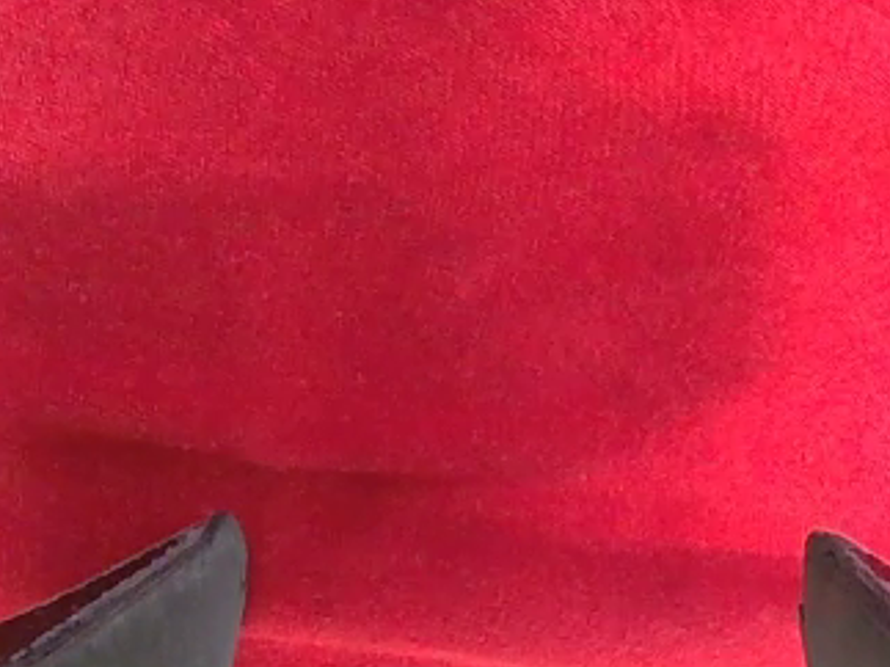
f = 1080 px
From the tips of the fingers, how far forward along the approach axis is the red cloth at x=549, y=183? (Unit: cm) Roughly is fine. 5 centimeters.
